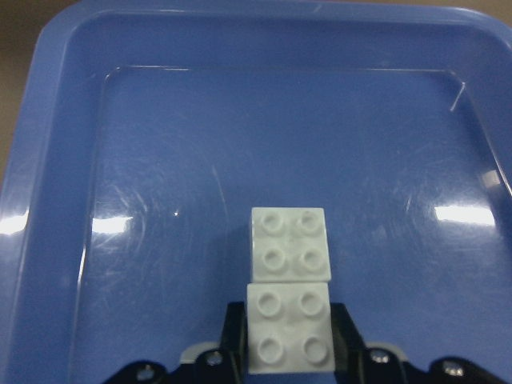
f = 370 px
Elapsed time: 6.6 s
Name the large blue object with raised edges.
A plastic tray.
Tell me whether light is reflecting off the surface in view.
Yes, it is.
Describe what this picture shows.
Two white studded toy blocks sit end to end in a blue plastic tray, with the nearer one between a gripper's black fingers.
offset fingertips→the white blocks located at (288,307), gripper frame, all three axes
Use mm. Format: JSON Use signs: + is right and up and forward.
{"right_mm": 0, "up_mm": 15, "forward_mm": -16}
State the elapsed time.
The elapsed time is 6.6 s.
